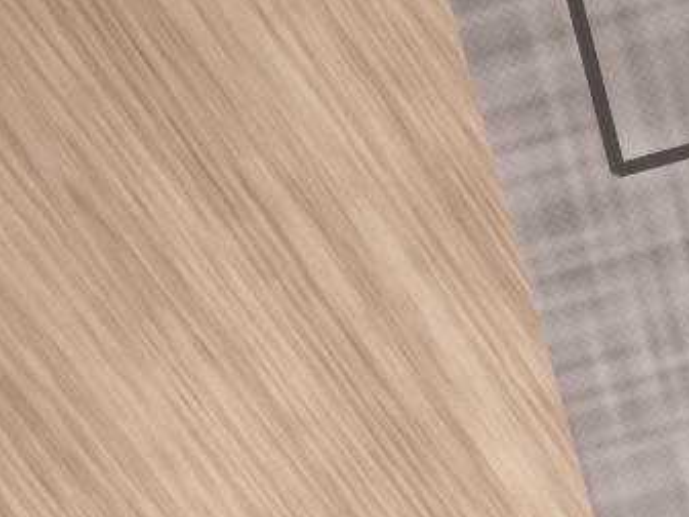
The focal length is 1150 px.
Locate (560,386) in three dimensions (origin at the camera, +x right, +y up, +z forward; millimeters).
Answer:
(52, -31, 271)

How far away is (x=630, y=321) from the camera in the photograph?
0.26 metres

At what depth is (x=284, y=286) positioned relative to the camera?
0.893 ft

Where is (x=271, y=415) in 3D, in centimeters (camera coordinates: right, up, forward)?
(-1.7, -3.8, 28.1)

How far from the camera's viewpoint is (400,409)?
0.28 metres

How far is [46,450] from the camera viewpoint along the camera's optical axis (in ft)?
0.95

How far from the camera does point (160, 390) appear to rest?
11.11 inches

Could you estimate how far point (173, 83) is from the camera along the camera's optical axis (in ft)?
0.86

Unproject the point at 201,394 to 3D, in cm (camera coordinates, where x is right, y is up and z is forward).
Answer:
(-3.4, -3.3, 28.1)

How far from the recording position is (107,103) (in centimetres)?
26.5

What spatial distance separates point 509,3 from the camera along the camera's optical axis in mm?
249

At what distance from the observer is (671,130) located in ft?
0.83
